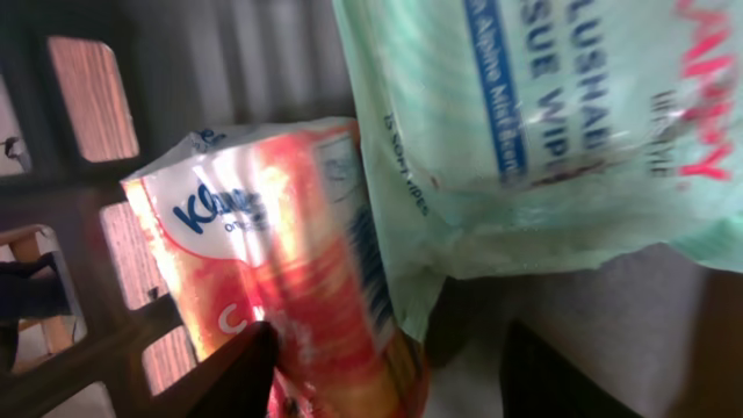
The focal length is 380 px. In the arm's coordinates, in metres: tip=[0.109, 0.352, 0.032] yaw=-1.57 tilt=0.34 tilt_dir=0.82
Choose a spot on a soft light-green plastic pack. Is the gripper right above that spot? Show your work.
Soft light-green plastic pack: pixel (548, 108)
Going straight down, the gripper lands at: (369, 343)
Offset right in the picture ≈ 0.032 m
Offset up in the picture ≈ 0.057 m
Picture right, in the arm's axes = (cos(yaw), sin(yaw)) = (cos(-1.57), sin(-1.57)) = (0.001, -1.000)
Picture up, in the arm's axes = (-sin(yaw), cos(yaw)) = (1.000, 0.001)
Move = offset right × picture right + offset up × picture up = 0.032 × (0.001, -1.000) + 0.057 × (1.000, 0.001) = (0.057, -0.032) m
New position = tip + move = (0.109, 0.352) + (0.057, -0.032) = (0.166, 0.320) m
Length of the move = √(0.057² + (-0.032)²) = 0.065 m
Lined up (within 0.02 m)? 0.065 ≥ 0.02, so no
